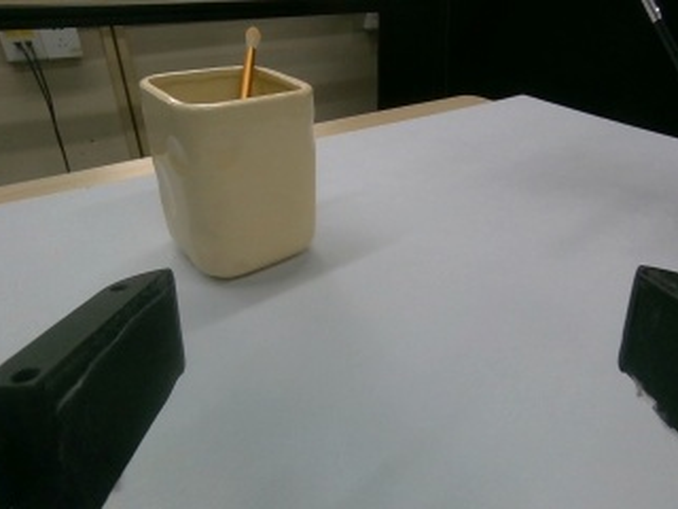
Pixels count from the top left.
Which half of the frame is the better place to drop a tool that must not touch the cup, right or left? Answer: right
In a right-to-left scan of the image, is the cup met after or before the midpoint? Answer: after
